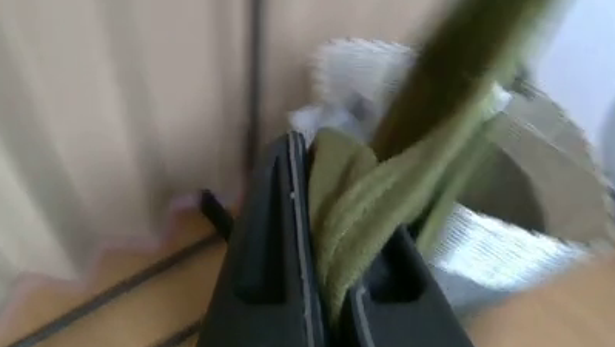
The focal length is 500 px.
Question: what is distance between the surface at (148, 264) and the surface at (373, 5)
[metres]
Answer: About 0.750 metres.

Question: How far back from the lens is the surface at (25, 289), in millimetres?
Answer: About 1015 millimetres.

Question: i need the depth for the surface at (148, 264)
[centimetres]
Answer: About 109.4 centimetres.

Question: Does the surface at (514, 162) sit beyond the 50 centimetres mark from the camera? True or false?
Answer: True.

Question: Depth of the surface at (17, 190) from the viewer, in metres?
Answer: About 0.805 metres.

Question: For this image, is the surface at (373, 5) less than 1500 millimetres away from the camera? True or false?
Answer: True.

